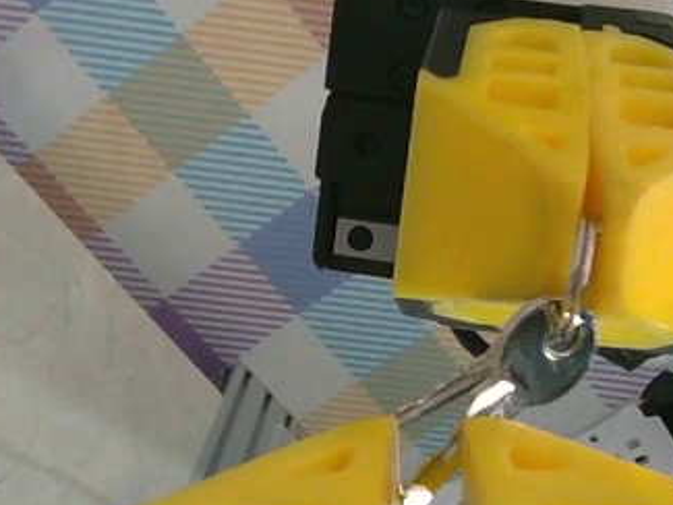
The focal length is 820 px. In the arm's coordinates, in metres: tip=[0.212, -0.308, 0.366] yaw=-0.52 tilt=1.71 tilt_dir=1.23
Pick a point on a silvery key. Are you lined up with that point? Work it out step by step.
Silvery key: at (537, 363)
Going straight down, the gripper lands at: (432, 459)
Offset right in the picture ≈ -0.001 m
Offset up in the picture ≈ 0.003 m
Picture right, in the arm's axes = (cos(yaw), sin(yaw)) = (cos(-0.52), sin(-0.52)) = (0.868, -0.497)
Picture up, in the arm's axes = (-sin(yaw), cos(yaw)) = (0.497, 0.868)
Move = offset right * picture right + offset up * picture up = -0.001 * (0.868, -0.497) + 0.003 * (0.497, 0.868) = (0.001, 0.003) m
Goal = tip + move = (0.212, -0.308) + (0.001, 0.003) = (0.213, -0.305) m
Length of the move = sqrt(0.001^2 + 0.003^2) = 0.003 m
Lined up (within 0.02 m)? 0.003 < 0.02, so yes
